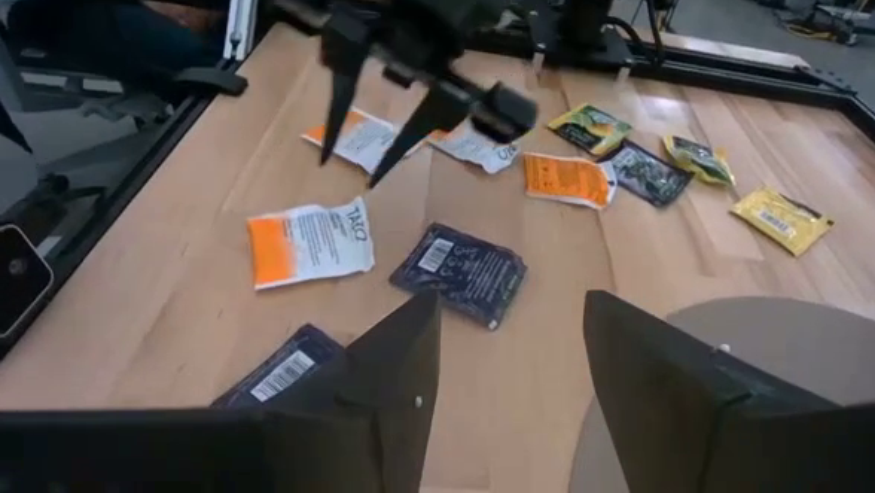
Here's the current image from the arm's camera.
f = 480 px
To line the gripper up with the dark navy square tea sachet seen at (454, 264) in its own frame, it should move 2 centimetres left and 8 centimetres down.
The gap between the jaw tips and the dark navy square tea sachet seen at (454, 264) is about 21 centimetres.
